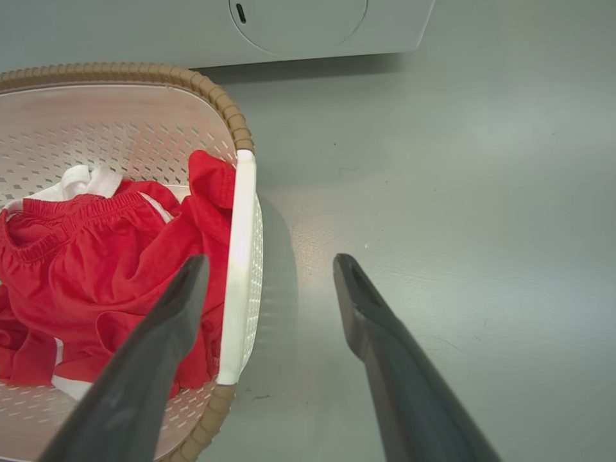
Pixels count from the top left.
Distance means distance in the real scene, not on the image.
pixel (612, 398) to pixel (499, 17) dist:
36.8 cm.
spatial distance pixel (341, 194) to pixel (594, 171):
22.6 cm.
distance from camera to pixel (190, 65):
30.9 cm.
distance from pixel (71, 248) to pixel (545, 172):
41.6 cm.
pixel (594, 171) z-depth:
29.9 cm.
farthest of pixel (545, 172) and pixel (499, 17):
Pixel (499, 17).
